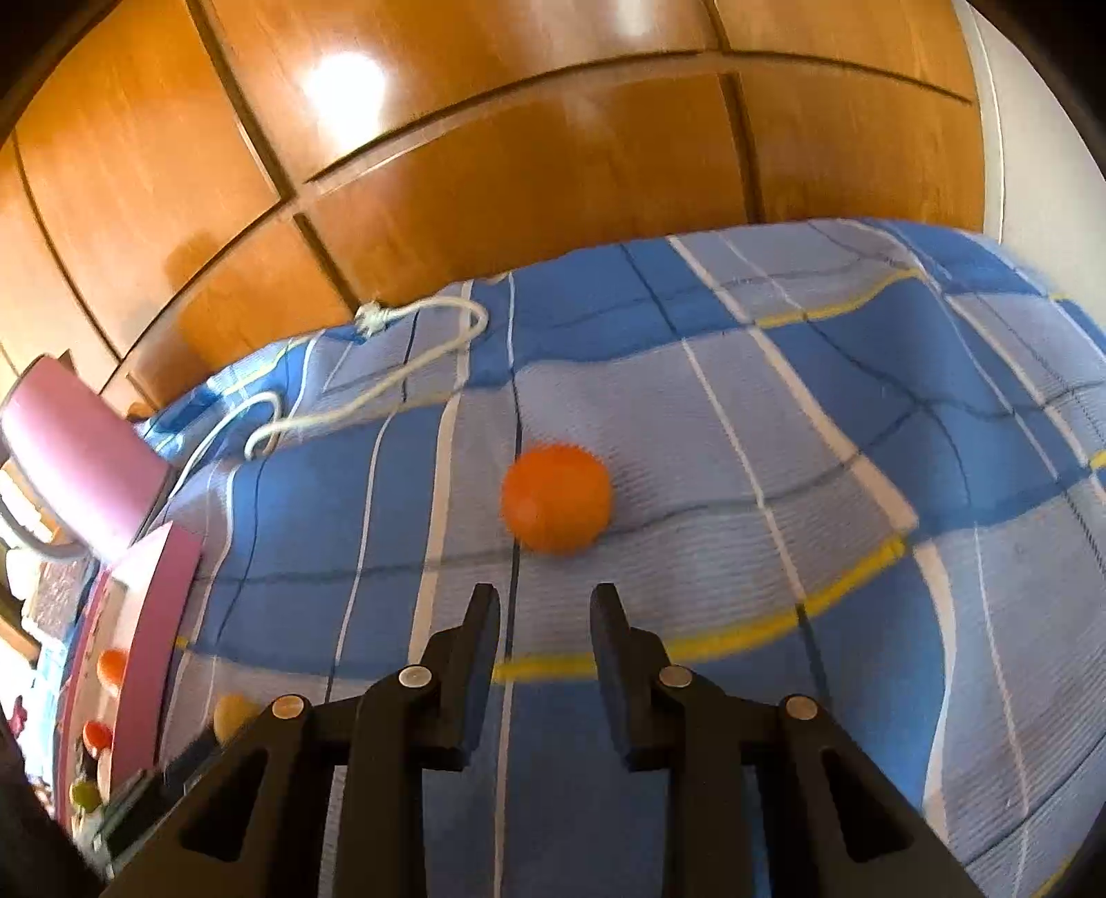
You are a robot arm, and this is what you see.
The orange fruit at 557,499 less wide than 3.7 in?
Yes
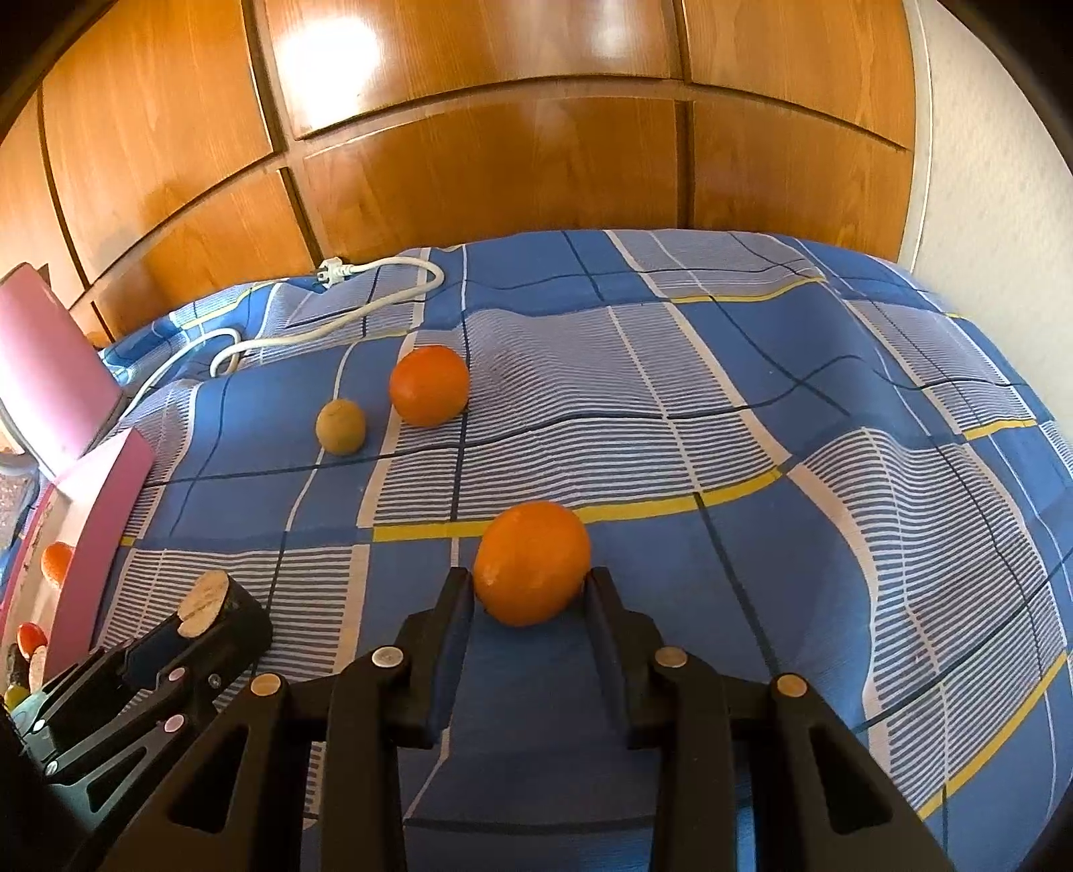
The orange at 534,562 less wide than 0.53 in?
No
